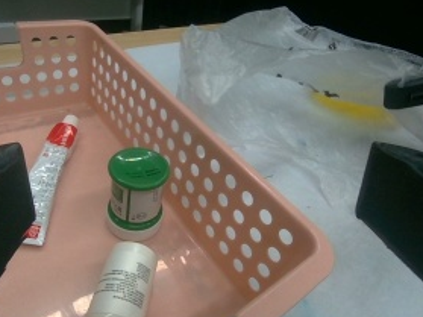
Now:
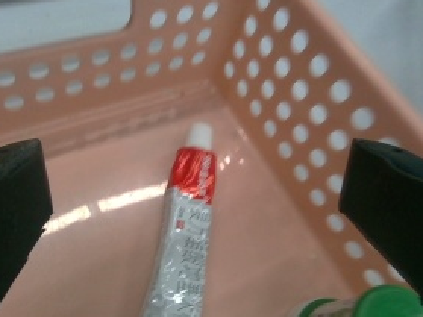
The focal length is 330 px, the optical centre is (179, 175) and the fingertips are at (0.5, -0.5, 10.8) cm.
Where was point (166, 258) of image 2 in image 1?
[34, 169]
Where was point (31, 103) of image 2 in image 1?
out of view
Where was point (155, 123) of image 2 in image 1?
[48, 122]
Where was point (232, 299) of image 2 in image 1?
[80, 200]
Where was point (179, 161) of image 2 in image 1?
[52, 129]
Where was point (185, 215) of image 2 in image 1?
[50, 151]
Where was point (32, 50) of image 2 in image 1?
out of view
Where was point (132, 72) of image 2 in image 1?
[30, 92]
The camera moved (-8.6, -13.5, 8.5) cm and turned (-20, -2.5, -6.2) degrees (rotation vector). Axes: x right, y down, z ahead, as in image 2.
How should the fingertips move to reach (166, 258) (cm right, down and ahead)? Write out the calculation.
Same point in image 1: (34, 169)
Lens distortion: small
Corrected for the turn = (34, 169) rotated by (20, 2.5, 6.2) degrees = (48, 33)
Disparity in y = 33 - 258 = -225 px
Pixels from centre = 33 - 175 = -142 px
Depth = (focal length · move down - pixels from centre · move ahead) / disparity = (330 · (-13.5) - (-142) · 8.5) / (-225) = (-4455 - (-1207)) / (-225) = -3248 / (-225) = 14.4 cm
Right of the camera = (x - centre x) · depth / focal length = (166 - 179) · 14.4 / 330 = -0.6 cm
Down from the camera = (y - centre y) · depth / focal length = (258 - 175) · 14.4 / 330 = 3.6 cm
From the fingertips = (right, down, depth) - fingertips = (-0.6, 3.6, 14.4) - (0.5, -0.5, 10.8) = (-1.1, 4.1, 3.6) cm
Between the fingers? no
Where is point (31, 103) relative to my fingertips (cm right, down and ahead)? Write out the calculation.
Same point in image 1: out of view, so can't triangulate
Depth by eye ≈ 16.4 cm
Right of the camera = (x - centre x) · depth / focal length = (31 - 179) · 16.4 / 330 = -7.4 cm
Down from the camera = (y - centre y) · depth / focal length = (103 - 175) · 16.4 / 330 = -3.6 cm
From the fingertips = (right, down, depth) - fingertips = (-7.4, -3.6, 16.4) - (0.5, -0.5, 10.8) = (-7.9, -3.1, 5.6) cm
Between the fingers? no
